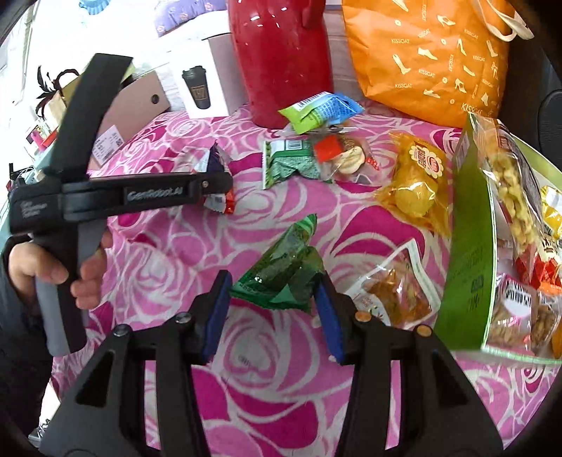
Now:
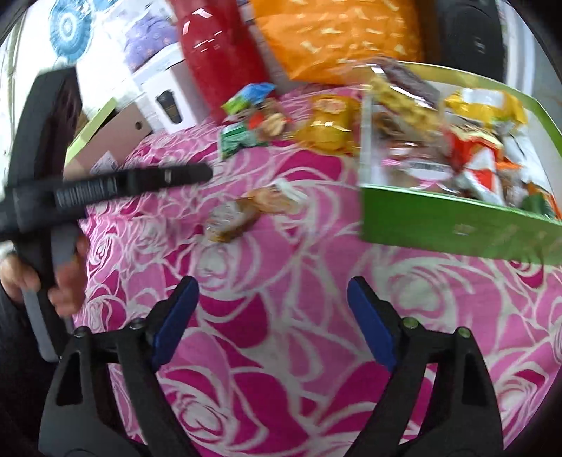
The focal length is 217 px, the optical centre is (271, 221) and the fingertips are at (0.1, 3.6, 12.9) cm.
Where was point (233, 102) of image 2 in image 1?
[301, 113]
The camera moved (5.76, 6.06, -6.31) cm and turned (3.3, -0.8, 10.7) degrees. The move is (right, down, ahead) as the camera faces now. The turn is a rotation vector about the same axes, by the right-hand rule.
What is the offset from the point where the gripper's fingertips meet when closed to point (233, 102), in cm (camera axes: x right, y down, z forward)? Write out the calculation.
Same point in image 1: (301, 113)
Lens distortion: too large to triangulate
Estimated depth ≈ 23.1 cm
Right of the camera ≈ -4.6 cm
Down from the camera ≈ -14.4 cm
Offset = (right, down, depth) − fingertips = (-4.6, -14.4, 23.1) − (0.1, 3.6, 12.9) = (-4.7, -18.0, 10.2) cm
Between the fingers? no
